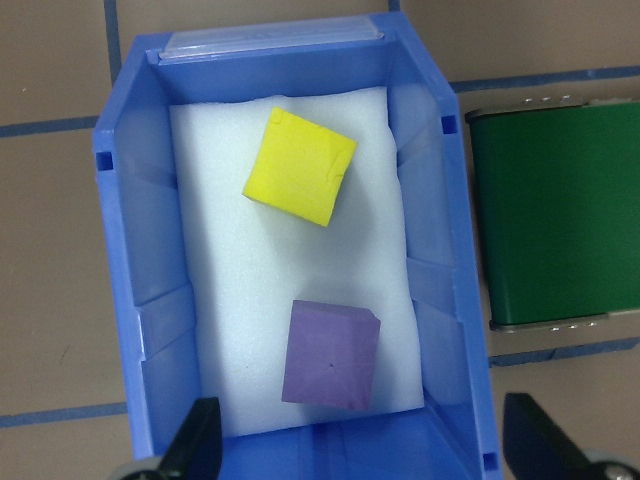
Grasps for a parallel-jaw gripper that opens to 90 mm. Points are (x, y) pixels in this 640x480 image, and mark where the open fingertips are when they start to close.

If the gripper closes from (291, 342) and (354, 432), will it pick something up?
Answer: No

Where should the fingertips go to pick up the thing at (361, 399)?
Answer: [[272, 344], [384, 355]]

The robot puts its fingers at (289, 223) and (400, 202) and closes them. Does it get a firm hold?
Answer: No

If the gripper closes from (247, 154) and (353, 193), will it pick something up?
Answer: Yes

